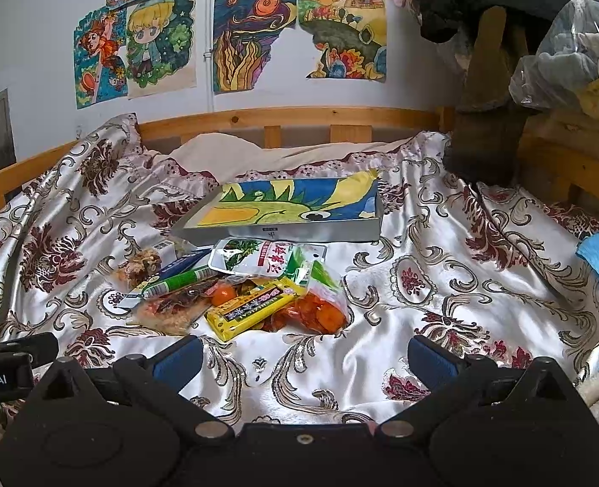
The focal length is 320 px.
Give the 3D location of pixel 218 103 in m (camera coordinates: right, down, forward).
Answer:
(-0.255, -0.445, 0.912)

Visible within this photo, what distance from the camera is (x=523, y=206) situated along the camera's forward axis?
0.390m

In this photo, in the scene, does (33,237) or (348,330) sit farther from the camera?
(33,237)

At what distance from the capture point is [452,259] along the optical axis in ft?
1.393

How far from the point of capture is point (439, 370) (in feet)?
0.311

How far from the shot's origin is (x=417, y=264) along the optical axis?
413 millimetres

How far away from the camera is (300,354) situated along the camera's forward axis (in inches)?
11.31

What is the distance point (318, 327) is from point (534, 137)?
1.816 feet

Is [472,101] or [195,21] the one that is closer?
[472,101]

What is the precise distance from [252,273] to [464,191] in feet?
1.242

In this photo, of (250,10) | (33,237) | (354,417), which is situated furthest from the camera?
(250,10)

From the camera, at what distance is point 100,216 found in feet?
1.997

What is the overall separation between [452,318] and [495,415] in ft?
0.929

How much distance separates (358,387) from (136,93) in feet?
3.572

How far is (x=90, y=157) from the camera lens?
59.4cm

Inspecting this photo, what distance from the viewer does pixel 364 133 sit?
0.871 metres

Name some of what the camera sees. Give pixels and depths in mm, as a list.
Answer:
- green stick [179,283]: 388 mm
- green-and-white pouch [260,257]: 437 mm
- orange-filled bag [318,309]: 305 mm
- yellow packet [256,307]: 340 mm

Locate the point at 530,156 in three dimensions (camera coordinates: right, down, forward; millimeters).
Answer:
(448, -178, 483)
